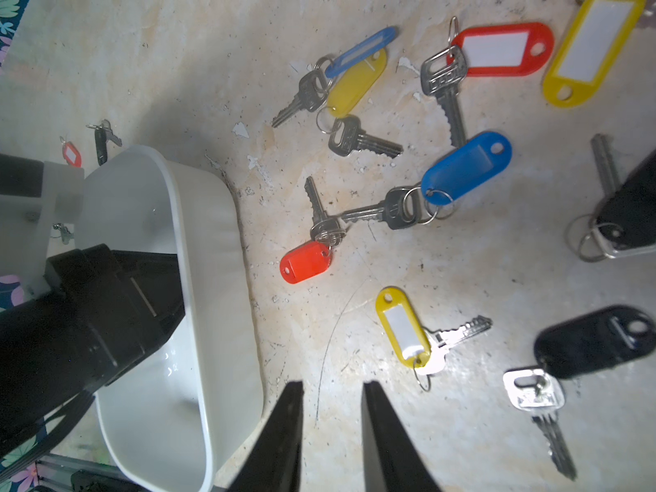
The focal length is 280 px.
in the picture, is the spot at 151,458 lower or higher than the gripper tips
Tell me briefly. The spot at 151,458 is lower in the picture.
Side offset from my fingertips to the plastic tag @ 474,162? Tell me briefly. Just about 8.1 cm right.
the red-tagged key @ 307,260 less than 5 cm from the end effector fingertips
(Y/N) N
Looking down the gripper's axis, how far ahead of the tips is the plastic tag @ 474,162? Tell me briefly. Roughly 8.8 cm.
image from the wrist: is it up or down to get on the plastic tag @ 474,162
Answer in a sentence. Nudge it up.
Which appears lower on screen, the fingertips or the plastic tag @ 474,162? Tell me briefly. The fingertips are lower in the picture.
